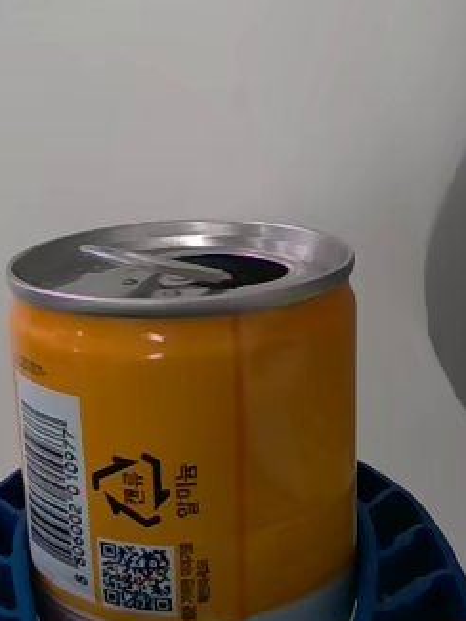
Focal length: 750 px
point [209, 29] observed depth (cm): 31.2
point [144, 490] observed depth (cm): 9.7
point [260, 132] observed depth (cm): 29.9
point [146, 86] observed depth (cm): 30.3
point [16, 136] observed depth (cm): 29.5
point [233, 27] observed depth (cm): 31.3
